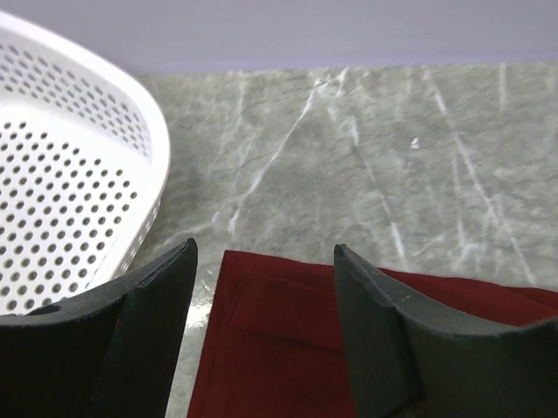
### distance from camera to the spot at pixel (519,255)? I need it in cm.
30.4 cm

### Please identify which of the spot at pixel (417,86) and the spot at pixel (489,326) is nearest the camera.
the spot at pixel (489,326)

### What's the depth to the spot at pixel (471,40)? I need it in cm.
34.4 cm

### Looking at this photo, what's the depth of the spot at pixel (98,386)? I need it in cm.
7.2 cm

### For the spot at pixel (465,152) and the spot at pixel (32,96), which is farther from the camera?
the spot at pixel (465,152)

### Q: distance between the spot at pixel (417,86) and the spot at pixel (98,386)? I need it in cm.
37.0 cm

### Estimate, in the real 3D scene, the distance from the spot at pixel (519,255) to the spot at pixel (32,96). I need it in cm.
44.6 cm

